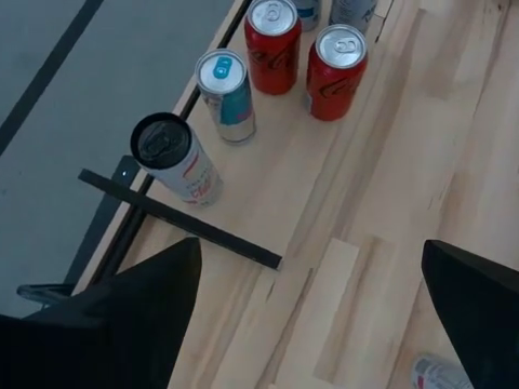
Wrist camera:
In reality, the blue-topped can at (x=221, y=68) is 4.9 centimeters wide.
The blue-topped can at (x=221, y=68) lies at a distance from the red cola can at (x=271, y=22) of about 8.3 centimeters.
